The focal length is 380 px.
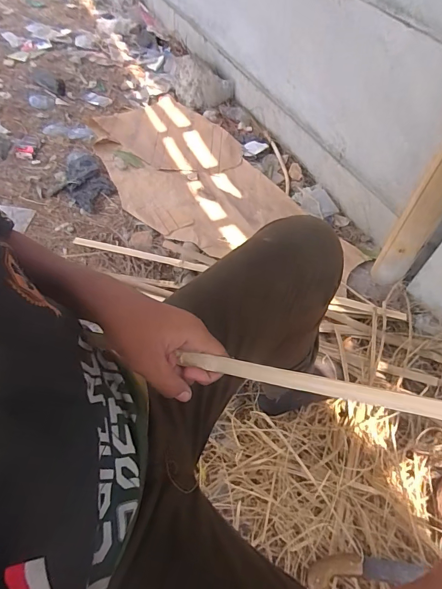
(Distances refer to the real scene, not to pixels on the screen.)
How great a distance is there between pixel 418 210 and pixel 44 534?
938mm

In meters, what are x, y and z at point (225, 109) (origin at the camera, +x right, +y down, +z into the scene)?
(0.019, -0.801, 1.614)

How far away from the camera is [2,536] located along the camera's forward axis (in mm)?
207

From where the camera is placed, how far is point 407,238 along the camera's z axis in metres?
0.933

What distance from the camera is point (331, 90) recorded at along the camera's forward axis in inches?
46.10

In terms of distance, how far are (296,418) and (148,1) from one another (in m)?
2.397

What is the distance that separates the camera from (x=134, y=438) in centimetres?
37.6

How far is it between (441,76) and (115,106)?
3.989ft

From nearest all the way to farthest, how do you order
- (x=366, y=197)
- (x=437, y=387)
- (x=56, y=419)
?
(x=56, y=419), (x=437, y=387), (x=366, y=197)

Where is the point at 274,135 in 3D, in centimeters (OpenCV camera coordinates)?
(21.6, -63.8, 149.4)

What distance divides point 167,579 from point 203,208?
3.506 ft

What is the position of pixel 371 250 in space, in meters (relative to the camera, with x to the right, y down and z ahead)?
(0.483, -0.142, 1.202)

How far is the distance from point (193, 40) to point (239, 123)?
2.015 feet

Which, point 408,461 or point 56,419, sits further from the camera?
point 408,461

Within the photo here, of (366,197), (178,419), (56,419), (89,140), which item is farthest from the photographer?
(89,140)

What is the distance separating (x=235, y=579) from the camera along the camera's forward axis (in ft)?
1.152

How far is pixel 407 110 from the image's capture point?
0.966m

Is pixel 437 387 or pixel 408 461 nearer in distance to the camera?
pixel 408 461

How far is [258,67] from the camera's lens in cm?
147.1

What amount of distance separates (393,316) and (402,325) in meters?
0.037

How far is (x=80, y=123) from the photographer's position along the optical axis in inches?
57.27

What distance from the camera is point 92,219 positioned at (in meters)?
1.163

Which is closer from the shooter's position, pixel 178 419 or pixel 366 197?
pixel 178 419
